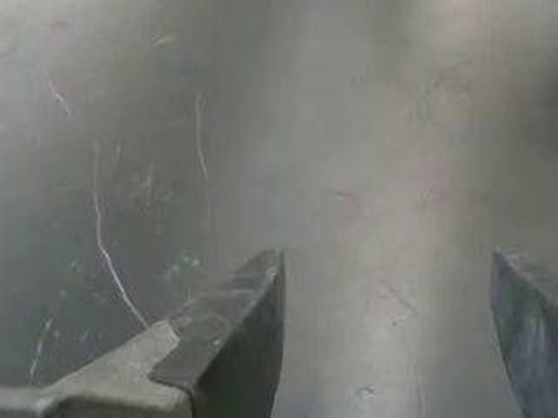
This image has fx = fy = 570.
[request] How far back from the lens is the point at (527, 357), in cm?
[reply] Looks like 9 cm.
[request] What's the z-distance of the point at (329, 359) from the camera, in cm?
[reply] 26 cm or so.
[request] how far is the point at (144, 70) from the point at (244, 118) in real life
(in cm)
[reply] Close to 6 cm.
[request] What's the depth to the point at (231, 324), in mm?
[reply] I'd say 75 mm.
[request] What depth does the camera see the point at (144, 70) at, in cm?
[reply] 32 cm from the camera.
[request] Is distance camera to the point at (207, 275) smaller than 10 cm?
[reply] No.
